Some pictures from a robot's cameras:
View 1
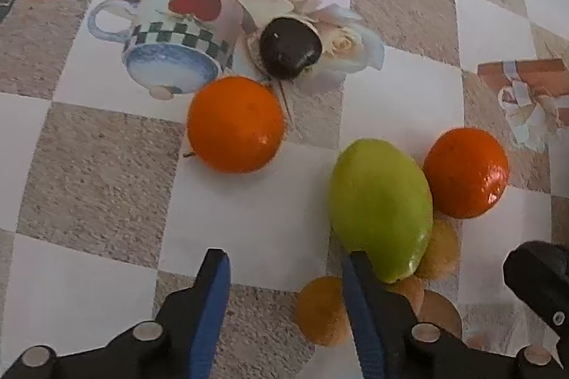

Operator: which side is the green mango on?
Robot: right
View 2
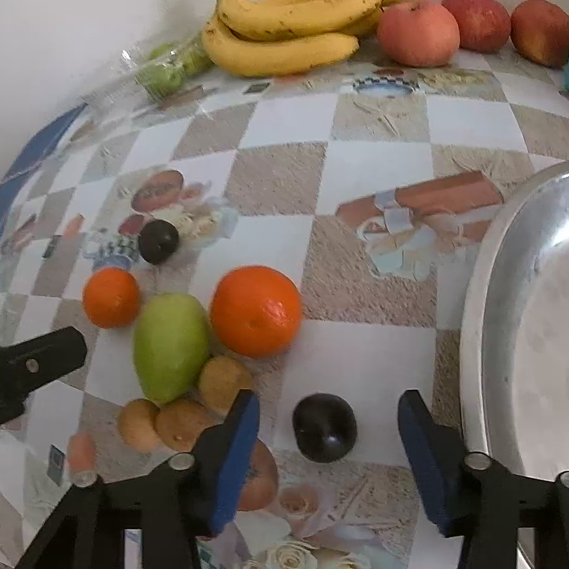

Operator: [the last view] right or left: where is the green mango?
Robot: left
